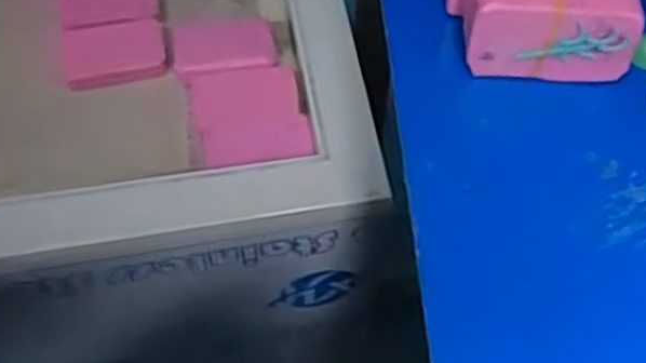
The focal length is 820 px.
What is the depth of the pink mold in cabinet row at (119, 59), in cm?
57.6
